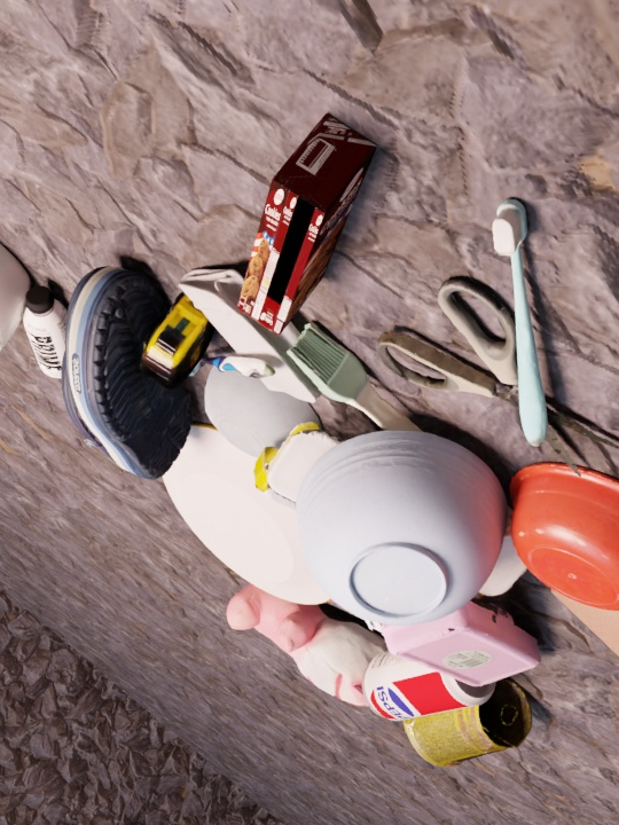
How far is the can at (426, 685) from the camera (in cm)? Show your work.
Endpoints: (368, 665), (487, 701)
Real size ≈ 12.2 cm
Apparent size = √((487 - 368)² + (701 - 665)²) = 124 px
Focal length ≈ 1050 px
Distance = focal length × real size / apparent size = 1050 × 12.2 / 124 = 103.3 cm
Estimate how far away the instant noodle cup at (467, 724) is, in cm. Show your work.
Endpoints: (416, 752), (530, 705)
Real size ≈ 12.6 cm
Apparent size = √((530 - 416)² + (752 - 705)²) = 123 px
Distance = focal length × real size / apparent size = 1050 × 12.6 / 123 = 107.6 cm
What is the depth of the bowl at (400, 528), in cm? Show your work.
Endpoints: (296, 521), (507, 521)
Real size ≈ 14.5 cm
Apparent size = 507 - 296 = 211 px
Distance = focal length × real size / apparent size = 1050 × 14.5 / 211 = 72.2 cm
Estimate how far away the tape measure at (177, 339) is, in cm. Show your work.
Endpoints: (200, 310), (156, 375)
Real size ≈ 6.0 cm
Apparent size = √((200 - 156)² + (375 - 310)²) = 78 px
Distance = focal length × real size / apparent size = 1050 × 6.0 / 78 = 80.8 cm
